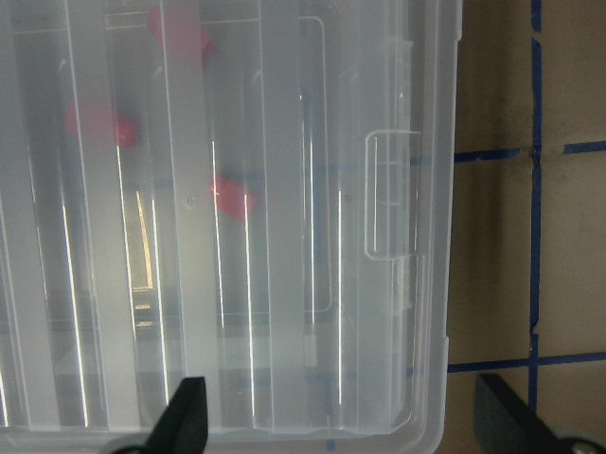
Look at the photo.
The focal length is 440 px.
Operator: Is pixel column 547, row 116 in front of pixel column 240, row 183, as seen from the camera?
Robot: No.
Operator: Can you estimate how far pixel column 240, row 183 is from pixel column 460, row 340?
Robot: The distance is about 0.336 metres.
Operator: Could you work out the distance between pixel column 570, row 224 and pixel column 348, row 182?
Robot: Roughly 0.309 metres in a straight line.
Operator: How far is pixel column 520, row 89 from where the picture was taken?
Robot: Estimated at 0.448 metres.
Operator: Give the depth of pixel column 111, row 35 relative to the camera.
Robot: About 0.290 metres from the camera.
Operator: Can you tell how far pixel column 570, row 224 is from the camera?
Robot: I'd estimate 0.473 metres.
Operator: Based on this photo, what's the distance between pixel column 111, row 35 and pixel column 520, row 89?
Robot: Close to 0.383 metres.
